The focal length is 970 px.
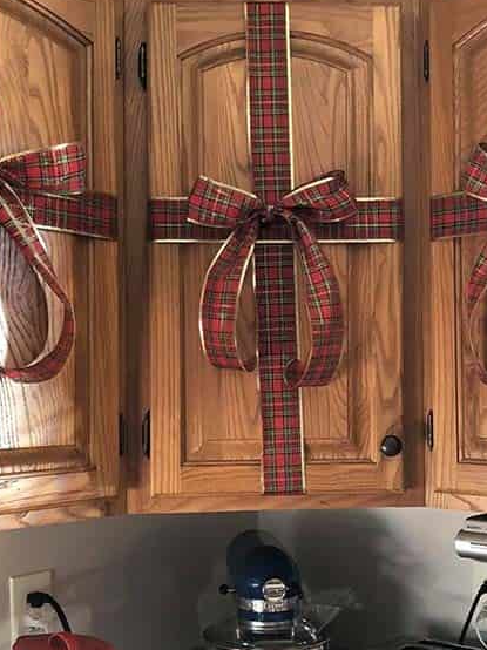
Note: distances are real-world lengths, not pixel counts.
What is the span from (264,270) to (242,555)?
512 mm

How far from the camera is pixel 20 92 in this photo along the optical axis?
125 cm

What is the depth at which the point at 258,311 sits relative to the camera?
1329 millimetres

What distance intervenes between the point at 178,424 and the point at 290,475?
169 millimetres

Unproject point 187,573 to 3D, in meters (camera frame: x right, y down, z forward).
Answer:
(-0.11, 0.47, 1.81)

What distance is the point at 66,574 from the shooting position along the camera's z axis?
5.27 feet

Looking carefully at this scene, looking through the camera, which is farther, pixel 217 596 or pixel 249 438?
pixel 217 596

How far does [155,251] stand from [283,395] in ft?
0.87

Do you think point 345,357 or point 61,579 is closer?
point 345,357

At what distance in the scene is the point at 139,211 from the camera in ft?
4.46

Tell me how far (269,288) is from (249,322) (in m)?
0.05

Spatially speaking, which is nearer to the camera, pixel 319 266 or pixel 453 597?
pixel 319 266

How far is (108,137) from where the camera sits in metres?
1.35

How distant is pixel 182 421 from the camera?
1325mm

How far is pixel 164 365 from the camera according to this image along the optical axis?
4.35 feet

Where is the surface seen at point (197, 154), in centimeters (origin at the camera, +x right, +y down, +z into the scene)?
(-6, -23, 135)

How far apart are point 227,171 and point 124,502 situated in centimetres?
48

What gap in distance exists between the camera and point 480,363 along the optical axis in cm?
124

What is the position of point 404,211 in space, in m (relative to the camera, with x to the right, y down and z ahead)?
(0.23, -0.16, 1.36)

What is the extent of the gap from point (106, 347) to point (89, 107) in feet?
1.06

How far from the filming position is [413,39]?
1.39 meters
